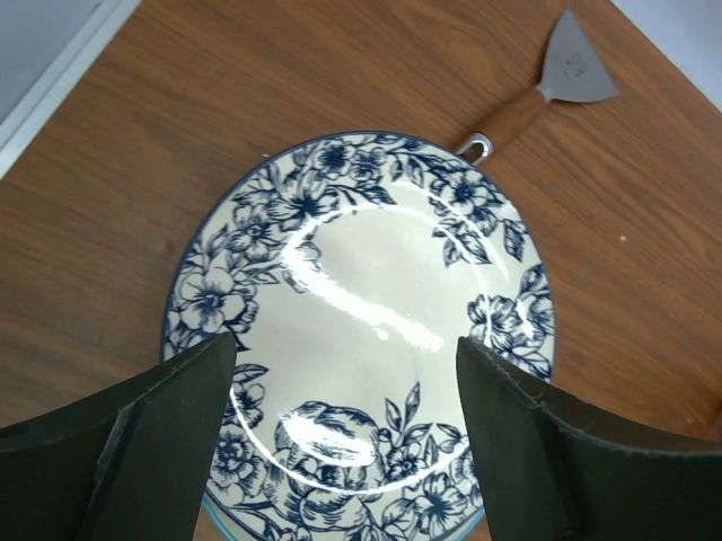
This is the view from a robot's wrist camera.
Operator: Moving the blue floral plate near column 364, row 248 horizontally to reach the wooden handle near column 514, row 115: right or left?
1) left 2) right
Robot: 2) right
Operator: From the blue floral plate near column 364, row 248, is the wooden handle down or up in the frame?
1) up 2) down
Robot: 1) up
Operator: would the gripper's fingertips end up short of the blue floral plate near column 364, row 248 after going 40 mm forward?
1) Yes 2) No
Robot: 1) Yes
